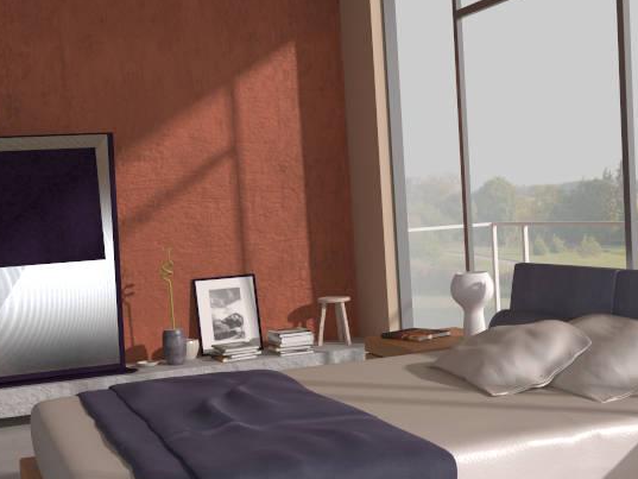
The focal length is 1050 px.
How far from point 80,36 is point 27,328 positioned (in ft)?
6.68

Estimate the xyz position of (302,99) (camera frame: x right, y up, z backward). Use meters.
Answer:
(-0.12, 1.03, -7.84)

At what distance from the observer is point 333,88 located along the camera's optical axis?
7.92 meters

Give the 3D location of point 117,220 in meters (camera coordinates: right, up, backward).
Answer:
(-1.33, 0.12, -7.00)

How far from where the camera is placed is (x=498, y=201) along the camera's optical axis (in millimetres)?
24106

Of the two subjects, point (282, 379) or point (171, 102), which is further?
point (171, 102)

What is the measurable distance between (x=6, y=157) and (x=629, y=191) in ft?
12.8

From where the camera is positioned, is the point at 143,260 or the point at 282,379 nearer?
the point at 282,379

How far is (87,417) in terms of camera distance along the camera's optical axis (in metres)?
3.95

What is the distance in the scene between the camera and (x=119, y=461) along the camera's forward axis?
3208mm

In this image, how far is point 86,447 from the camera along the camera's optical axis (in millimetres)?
3439

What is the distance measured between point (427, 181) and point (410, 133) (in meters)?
1.18

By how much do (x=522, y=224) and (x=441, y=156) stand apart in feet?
56.8

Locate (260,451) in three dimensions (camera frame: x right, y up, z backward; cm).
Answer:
(-17, -62, -306)

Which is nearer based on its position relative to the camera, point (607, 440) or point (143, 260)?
point (607, 440)

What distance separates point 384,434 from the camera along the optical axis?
3.21m

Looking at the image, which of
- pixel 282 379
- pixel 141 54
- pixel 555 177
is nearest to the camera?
pixel 282 379

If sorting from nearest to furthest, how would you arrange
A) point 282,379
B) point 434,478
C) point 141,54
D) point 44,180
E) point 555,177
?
point 434,478, point 282,379, point 44,180, point 141,54, point 555,177

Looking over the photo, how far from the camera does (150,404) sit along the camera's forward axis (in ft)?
13.0

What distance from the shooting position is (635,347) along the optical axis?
12.4 ft

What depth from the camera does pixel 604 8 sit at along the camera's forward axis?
23.1 metres

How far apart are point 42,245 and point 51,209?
0.24m

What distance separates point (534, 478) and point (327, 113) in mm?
5050
